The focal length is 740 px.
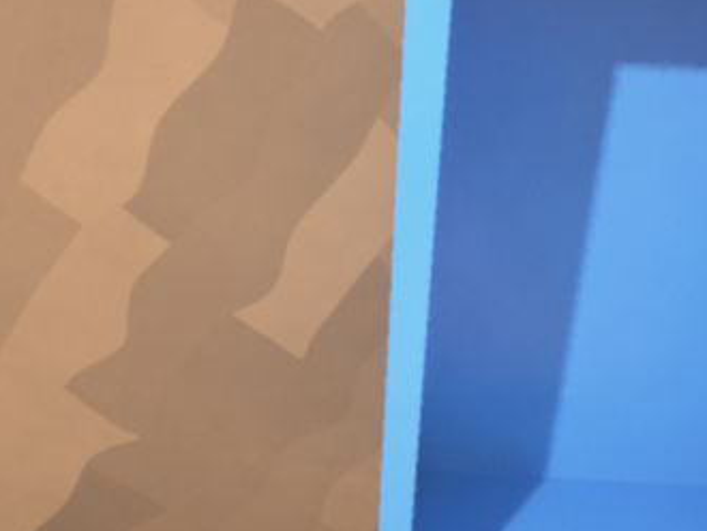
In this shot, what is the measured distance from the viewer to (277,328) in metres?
0.252

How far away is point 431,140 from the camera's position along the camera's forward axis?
14.0cm

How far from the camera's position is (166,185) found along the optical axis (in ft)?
0.771

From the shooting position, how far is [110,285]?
0.823 ft

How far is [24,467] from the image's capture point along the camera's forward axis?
11.21 inches
